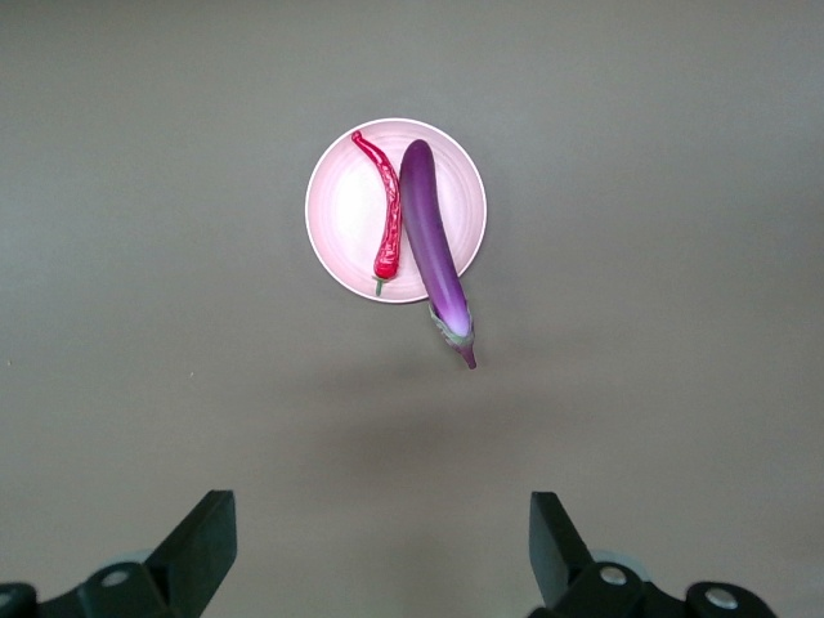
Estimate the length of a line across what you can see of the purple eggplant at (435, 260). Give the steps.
True size: about 22.0 cm
Endpoints: (408, 147), (457, 350)
Apparent size = sqrt((457 - 408)^2 + (350 - 147)^2) = 209 px
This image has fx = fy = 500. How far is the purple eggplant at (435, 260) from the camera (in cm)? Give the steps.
Distance = focal length * true size / apparent size = 500 * 22.0 / 209 = 52.6 cm
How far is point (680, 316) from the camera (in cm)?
57.5
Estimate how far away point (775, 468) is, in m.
0.598
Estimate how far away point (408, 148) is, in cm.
52.9
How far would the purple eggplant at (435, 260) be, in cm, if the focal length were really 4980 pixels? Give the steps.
Distance = focal length * true size / apparent size = 4980 * 22.0 / 209 = 524.2 cm
